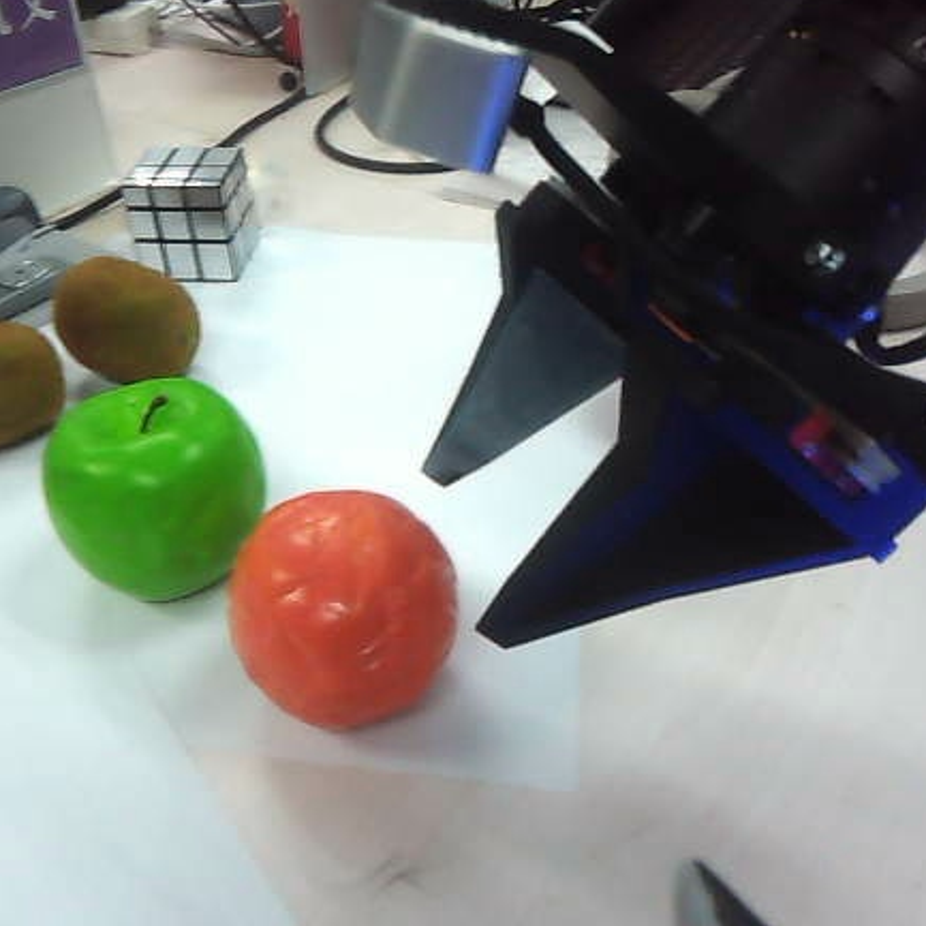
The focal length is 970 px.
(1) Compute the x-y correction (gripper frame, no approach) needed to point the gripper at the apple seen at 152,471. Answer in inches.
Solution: Left 2.9 inches, down 3.0 inches
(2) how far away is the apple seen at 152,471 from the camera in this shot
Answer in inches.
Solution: ~13.0 inches
